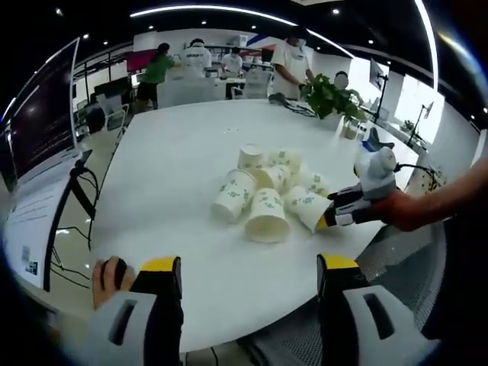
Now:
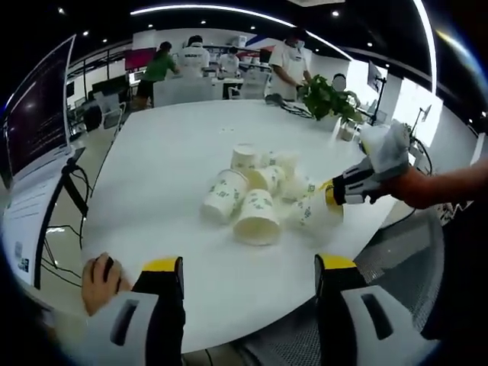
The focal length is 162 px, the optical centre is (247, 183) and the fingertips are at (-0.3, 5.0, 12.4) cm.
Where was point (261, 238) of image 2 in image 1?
[271, 236]
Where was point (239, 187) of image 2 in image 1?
[249, 187]
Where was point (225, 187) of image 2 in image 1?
[235, 188]
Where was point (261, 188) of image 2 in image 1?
[268, 187]
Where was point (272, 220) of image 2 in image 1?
[283, 218]
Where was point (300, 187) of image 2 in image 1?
[306, 184]
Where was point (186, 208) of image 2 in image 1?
[193, 209]
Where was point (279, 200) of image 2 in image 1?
[286, 197]
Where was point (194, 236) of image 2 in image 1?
[204, 236]
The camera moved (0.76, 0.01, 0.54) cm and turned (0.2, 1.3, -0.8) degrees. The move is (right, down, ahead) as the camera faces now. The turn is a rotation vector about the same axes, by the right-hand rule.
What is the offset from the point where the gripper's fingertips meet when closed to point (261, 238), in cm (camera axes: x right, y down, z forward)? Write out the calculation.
Match in image 1: (271, 236)
Lens distortion: small
Corrected for the turn = (271, 236) rotated by (-0.2, -1.3, 0.8) degrees = (267, 237)
Disparity in x = 267 - 261 = 6 px, too small to triangulate
Estimated depth ≈ 27.0 cm
Right of the camera ≈ 2.5 cm
Down from the camera ≈ 9.6 cm
From the fingertips = (right, down, depth) - fingertips = (2.5, 9.6, 27.0) - (-0.3, 5.0, 12.4) = (2.8, 4.6, 14.6) cm
Would the fingertips close on that exact spot? no
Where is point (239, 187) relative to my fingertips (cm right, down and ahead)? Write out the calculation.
Match in image 1: (249, 187)
Lens distortion: small
Corrected for the turn = (249, 187) rotated by (-0.2, -1.3, 0.8) degrees = (245, 188)
Disparity in x = 245 - 239 = 6 px, too small to triangulate
Estimated depth ≈ 29.0 cm
Right of the camera = (x - centre x) · depth / focal length = (239 - 247) · 29.0 / 162 = -1.4 cm
Down from the camera = (y - centre y) · depth / focal length = (187 - 183) · 29.0 / 162 = 0.7 cm
From the fingertips = (right, down, depth) - fingertips = (-1.4, 0.7, 29.0) - (-0.3, 5.0, 12.4) = (-1.1, -4.3, 16.6) cm
Would the fingertips close on that exact spot? no
